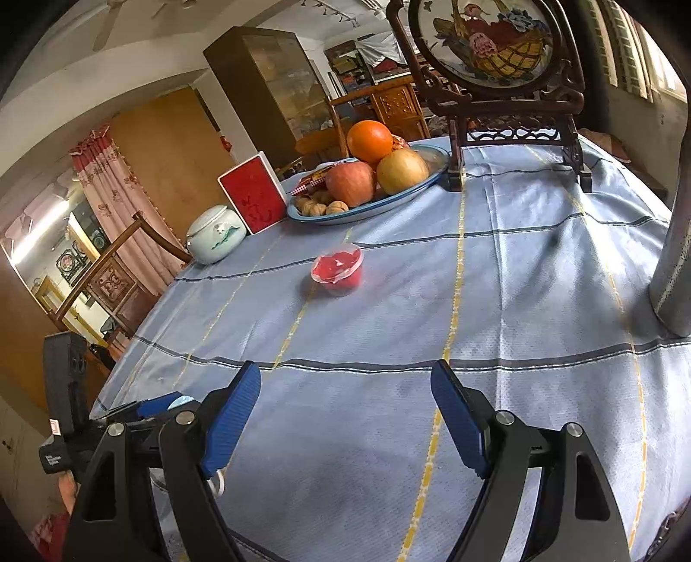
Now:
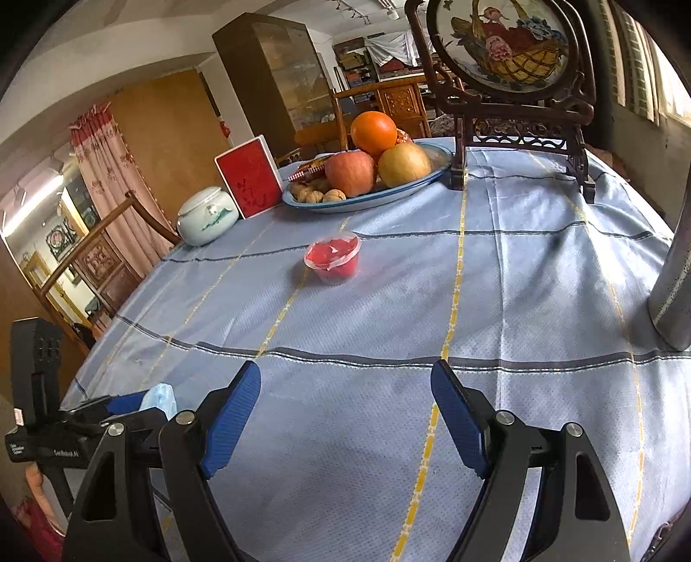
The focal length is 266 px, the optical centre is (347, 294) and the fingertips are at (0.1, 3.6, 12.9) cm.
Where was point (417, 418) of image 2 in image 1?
[422, 418]
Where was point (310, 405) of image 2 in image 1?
[323, 411]
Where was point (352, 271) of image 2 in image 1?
[357, 282]
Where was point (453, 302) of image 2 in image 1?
[454, 305]
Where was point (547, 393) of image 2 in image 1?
[546, 388]
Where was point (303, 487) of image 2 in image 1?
[320, 487]
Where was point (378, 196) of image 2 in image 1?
[379, 205]
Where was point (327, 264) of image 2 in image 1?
[333, 277]
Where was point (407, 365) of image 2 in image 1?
[411, 370]
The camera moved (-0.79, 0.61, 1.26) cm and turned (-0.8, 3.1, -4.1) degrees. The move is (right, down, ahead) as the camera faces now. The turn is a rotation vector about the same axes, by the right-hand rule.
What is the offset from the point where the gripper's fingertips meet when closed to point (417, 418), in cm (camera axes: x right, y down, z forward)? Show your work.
Same point in image 1: (422, 418)
Lens distortion: noticeable, but triangulation still works here
Without the rotation = (422, 418) rotated by (0.8, -3.1, 4.1) degrees = (398, 416)
Disparity in x = 398 − 417 = -19 px
Pixels from centre = 398 − 347 = 51 px
Depth = (focal length × move right − pixels from centre × move ahead) ÷ disparity = (266 × (-0.79) − 51 × 1.26) ÷ (-19) = (-210.14 − 64.26) ÷ (-19) = -274.4 ÷ (-19) = 14.4 cm
Right of the camera ≈ 4.2 cm
Down from the camera ≈ 7.5 cm
From the fingertips = (right, down, depth) − fingertips = (4.2, 7.5, 14.4) − (0.1, 3.6, 12.9) = (4.1, 3.9, 1.5) cm
Between the fingers? no
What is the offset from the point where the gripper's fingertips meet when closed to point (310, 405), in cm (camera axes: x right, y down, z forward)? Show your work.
Same point in image 1: (323, 411)
Lens distortion: too large to triangulate
Depth by eye ≈ 17.0 cm
Right of the camera ≈ -2.5 cm
Down from the camera ≈ 7.6 cm
From the fingertips = (right, down, depth) − fingertips = (-2.5, 7.6, 17.0) − (0.1, 3.6, 12.9) = (-2.6, 4.0, 4.1) cm
Between the fingers? no
